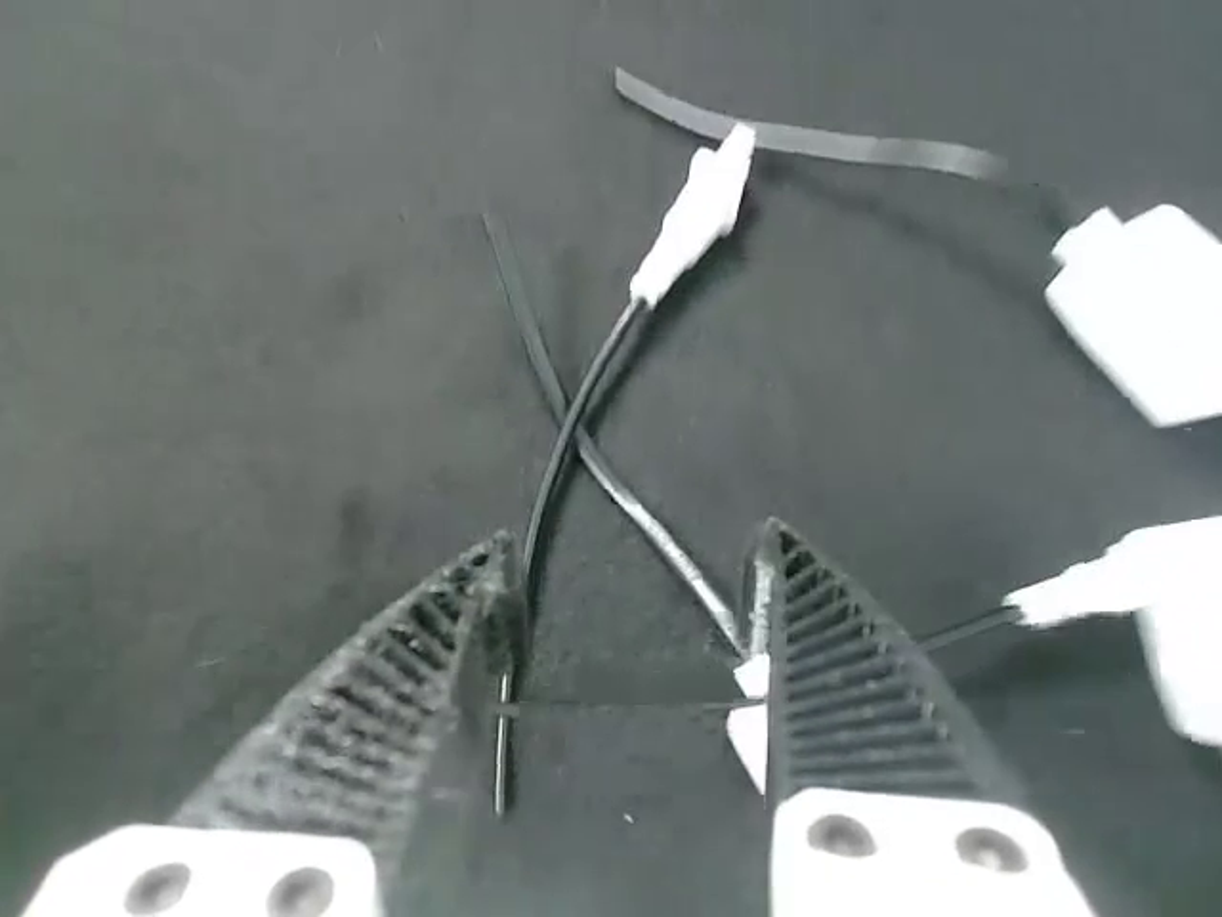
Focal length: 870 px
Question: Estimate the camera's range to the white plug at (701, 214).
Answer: The scene depth at the white plug at (701, 214) is 0.228m.

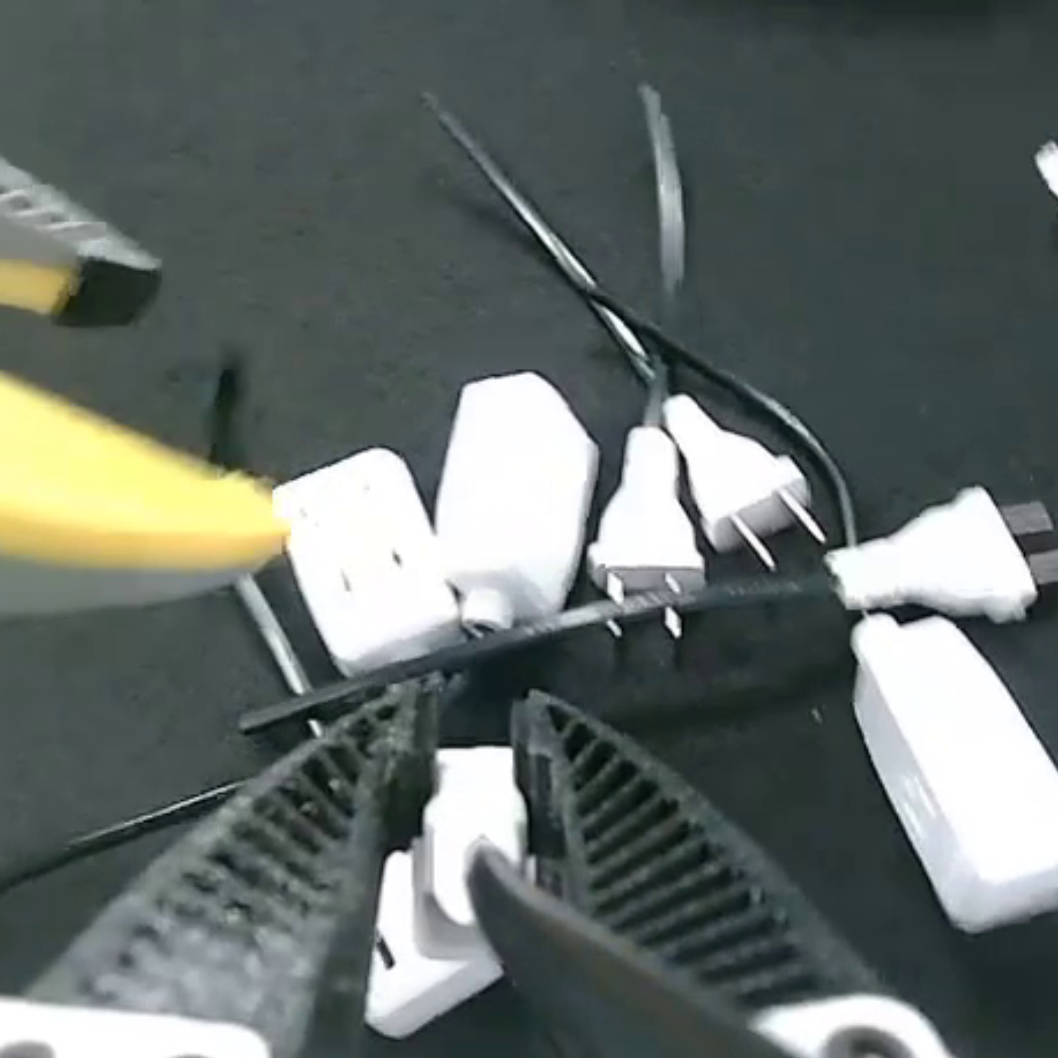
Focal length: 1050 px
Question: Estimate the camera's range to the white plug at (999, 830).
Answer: The scene depth at the white plug at (999, 830) is 0.172m.

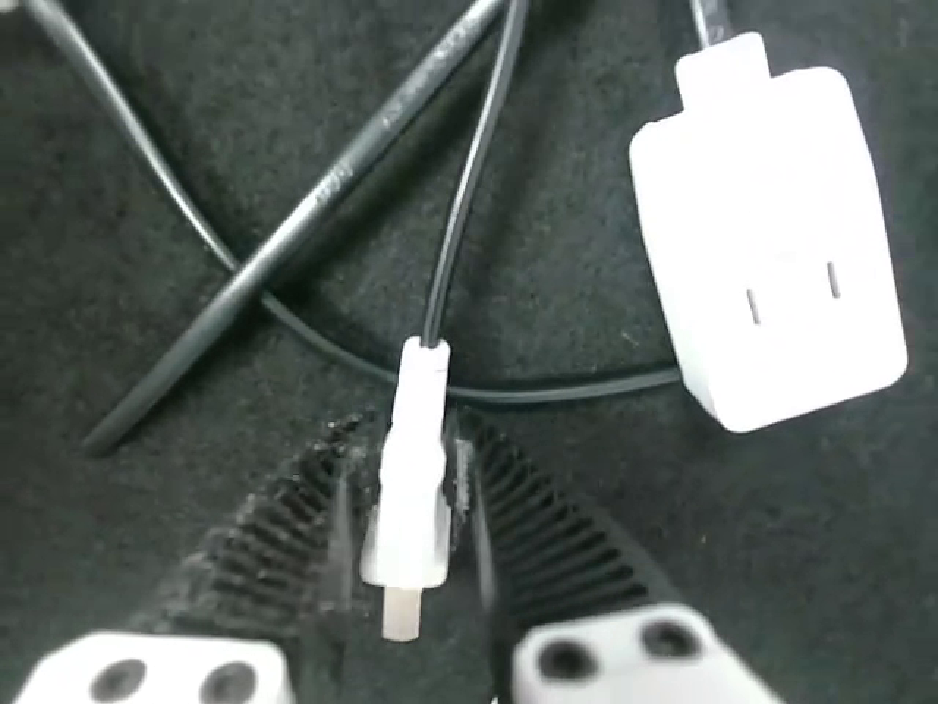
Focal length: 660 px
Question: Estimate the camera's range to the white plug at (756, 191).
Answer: The scene depth at the white plug at (756, 191) is 0.093m.

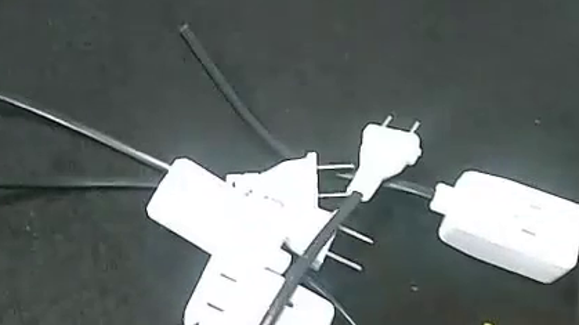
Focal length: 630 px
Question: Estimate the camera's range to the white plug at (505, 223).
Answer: The scene depth at the white plug at (505, 223) is 0.243m.

